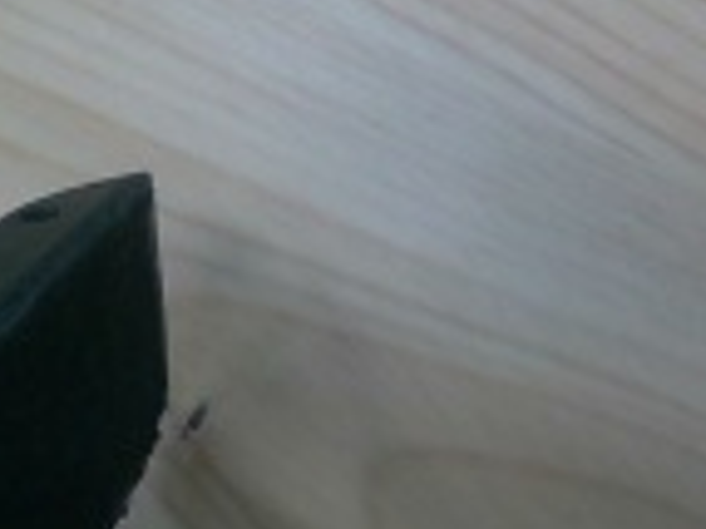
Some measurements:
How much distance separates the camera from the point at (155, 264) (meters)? Looks like 0.092 m.
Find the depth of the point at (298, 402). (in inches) The depth is 4.3 in.
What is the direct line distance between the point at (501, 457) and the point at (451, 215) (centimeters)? ~2.7 cm
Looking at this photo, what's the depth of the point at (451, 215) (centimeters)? I'd say 11.6 cm.
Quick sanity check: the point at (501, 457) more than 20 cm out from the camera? No
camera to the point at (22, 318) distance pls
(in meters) Estimated at 0.073 m.
